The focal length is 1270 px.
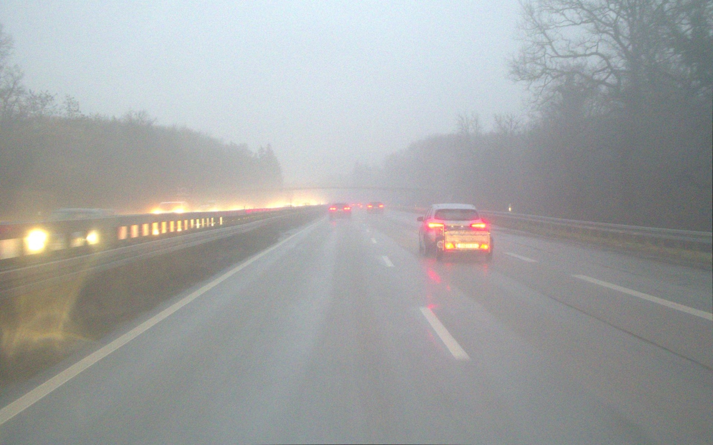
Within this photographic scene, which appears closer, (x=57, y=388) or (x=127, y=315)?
(x=57, y=388)

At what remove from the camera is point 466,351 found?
13291 mm

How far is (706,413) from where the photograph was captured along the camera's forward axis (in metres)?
9.37

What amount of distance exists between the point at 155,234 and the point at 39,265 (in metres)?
9.19

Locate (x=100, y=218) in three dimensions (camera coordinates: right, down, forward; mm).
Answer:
(-7236, 13, 36216)

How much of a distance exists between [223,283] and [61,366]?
1193 centimetres

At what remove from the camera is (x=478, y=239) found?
31.9m

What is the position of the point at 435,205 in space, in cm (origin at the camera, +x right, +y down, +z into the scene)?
(206, -32, 3205)

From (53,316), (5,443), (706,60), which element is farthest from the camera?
(706,60)

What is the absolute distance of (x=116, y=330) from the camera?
14.7 m

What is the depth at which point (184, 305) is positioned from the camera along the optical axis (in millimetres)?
17861

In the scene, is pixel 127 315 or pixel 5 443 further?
pixel 127 315

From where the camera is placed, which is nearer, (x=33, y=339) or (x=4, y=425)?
(x=4, y=425)

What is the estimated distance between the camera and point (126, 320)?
16.0 m

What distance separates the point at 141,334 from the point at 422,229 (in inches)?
713

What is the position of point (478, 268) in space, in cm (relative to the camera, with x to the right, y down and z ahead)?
(312, 127, 3193)

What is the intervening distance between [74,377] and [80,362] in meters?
1.04

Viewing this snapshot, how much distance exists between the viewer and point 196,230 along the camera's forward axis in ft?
106

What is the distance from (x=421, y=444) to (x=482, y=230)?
2719 centimetres

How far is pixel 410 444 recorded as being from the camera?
8.00 metres

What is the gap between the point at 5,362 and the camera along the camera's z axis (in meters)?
10.8

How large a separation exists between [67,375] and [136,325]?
509 cm

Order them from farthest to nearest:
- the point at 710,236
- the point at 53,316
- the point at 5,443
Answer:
the point at 710,236 > the point at 53,316 > the point at 5,443
